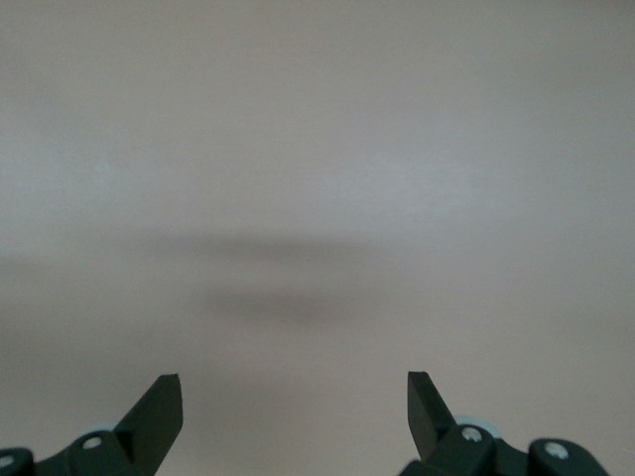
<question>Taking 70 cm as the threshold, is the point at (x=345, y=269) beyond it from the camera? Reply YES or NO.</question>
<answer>NO</answer>
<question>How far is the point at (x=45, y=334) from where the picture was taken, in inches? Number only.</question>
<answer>22</answer>
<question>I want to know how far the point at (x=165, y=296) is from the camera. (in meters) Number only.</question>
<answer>0.54</answer>
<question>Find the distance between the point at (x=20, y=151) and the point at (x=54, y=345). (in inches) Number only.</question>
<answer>11</answer>
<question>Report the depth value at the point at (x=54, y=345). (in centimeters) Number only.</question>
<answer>56</answer>
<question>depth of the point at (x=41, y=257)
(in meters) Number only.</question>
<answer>0.55</answer>
